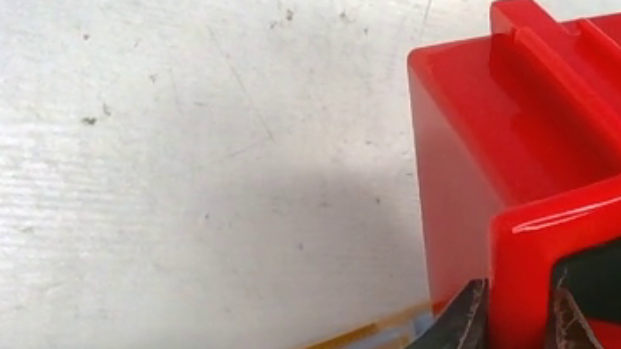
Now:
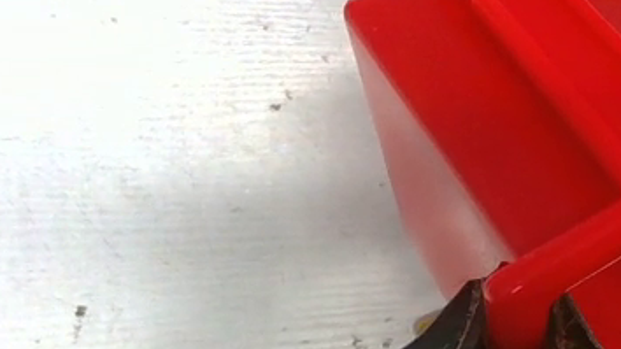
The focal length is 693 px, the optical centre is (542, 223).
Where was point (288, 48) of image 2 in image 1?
[111, 62]
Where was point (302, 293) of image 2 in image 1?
[102, 333]
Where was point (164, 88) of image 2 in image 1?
out of view
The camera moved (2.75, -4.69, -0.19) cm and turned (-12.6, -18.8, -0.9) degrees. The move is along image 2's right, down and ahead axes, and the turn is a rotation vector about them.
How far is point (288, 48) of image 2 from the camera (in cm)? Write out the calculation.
Same point in image 1: (111, 62)
Lens distortion: small
Without the rotation = (111, 62) rotated by (12.6, 18.8, 0.9) degrees = (366, -81)
Shift in y = -81 - 48 = -129 px
Pixels from centre = -81 - 223 = -304 px
Depth = (focal length * move down - pixels from centre * move ahead) / shift = (693 * (-4.69) - (-304) * (-0.19)) / (-129) = (-3250.17 - 57.76) / (-129) = -3307.93 / (-129) = 25.6 cm
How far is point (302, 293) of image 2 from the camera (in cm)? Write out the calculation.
Same point in image 1: (102, 333)
Lens distortion: too large to triangulate
Estimated depth: about 26.5 cm
